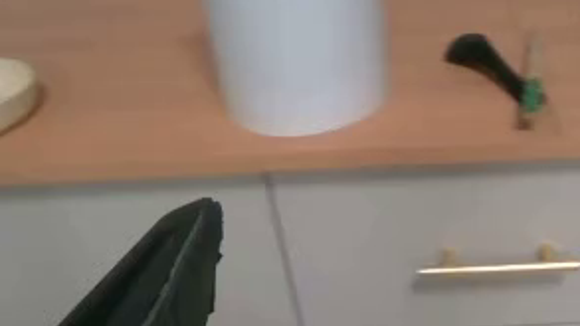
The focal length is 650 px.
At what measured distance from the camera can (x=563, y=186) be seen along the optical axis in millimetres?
459

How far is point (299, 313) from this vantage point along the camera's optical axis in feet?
1.866

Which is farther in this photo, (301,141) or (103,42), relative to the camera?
(103,42)

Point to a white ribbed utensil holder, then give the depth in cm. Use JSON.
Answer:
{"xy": [286, 2], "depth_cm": 42.7}

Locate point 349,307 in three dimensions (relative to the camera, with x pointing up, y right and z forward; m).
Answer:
(-0.126, 0.052, 0.556)

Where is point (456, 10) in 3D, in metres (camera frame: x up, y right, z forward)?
(0.149, 0.164, 0.634)

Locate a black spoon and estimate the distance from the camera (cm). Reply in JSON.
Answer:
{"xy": [482, 60], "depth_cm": 51.5}

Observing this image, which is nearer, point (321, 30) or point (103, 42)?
point (321, 30)

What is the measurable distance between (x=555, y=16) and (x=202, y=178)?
1.194 feet

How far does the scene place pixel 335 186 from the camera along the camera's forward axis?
0.485 metres

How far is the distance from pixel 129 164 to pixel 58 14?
14.15 inches

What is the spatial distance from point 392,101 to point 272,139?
97 mm

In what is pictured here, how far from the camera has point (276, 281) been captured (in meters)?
0.550

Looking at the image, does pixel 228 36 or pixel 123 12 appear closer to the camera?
pixel 228 36

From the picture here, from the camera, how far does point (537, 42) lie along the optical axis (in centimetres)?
53.8

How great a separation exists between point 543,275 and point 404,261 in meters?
0.119

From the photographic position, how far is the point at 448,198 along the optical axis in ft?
1.566

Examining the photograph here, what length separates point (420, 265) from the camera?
20.47 inches

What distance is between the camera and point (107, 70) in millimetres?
618
